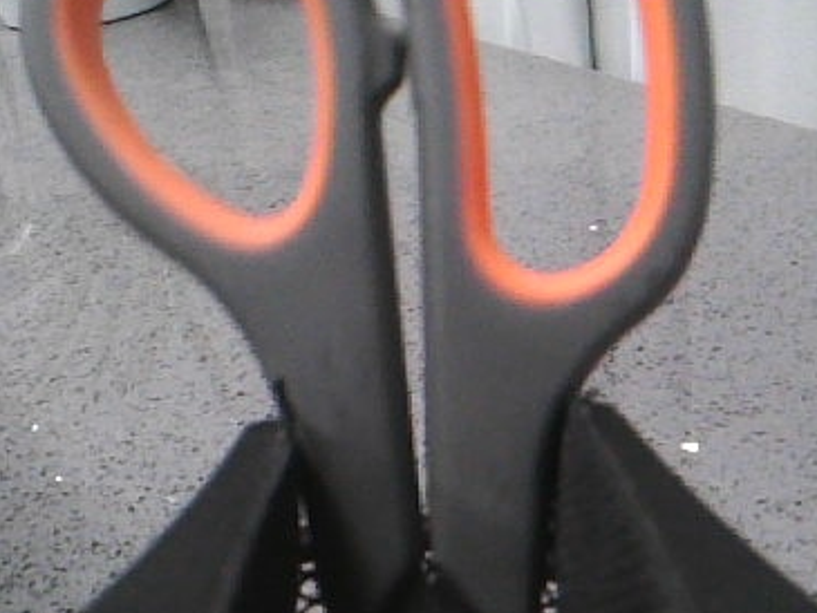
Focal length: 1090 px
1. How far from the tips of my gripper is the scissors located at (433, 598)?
1.3 centimeters.
